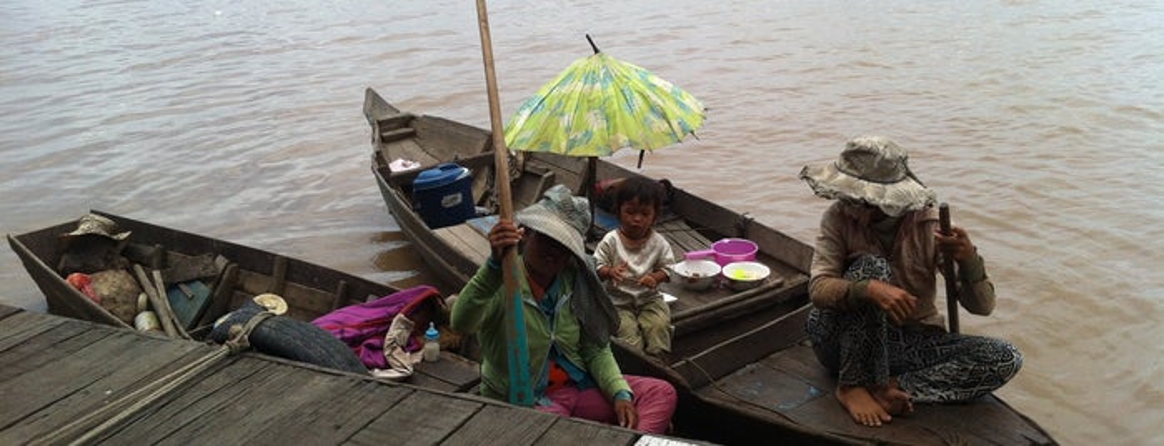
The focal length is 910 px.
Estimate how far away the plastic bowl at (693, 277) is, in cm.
491.2
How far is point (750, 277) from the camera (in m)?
4.785
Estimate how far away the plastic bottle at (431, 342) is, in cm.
430.5
